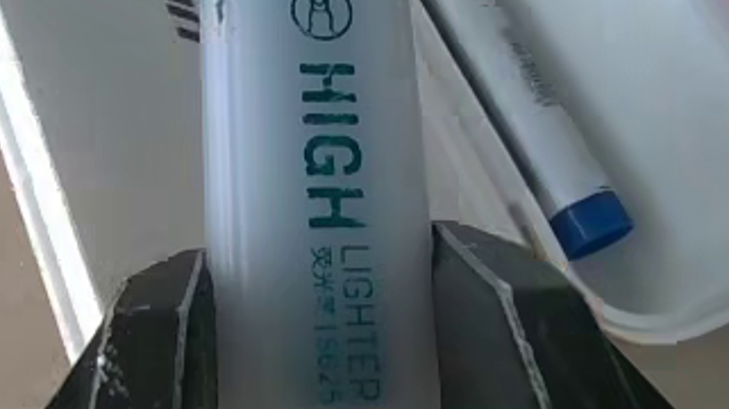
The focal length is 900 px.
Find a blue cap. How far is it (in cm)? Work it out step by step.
Pixel: (596, 223)
Endpoints: (560, 240), (623, 209)
Apparent size = sqrt((623 - 560)^2 + (240 - 209)^2) = 70 px
Actual size ≈ 1.2 cm
Distance from the camera = focal length * actual size / apparent size = 900 * 1.2 / 70 = 15.4 cm
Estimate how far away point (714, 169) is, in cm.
16.4
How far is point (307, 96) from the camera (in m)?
0.102
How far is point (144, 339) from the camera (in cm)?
7.8
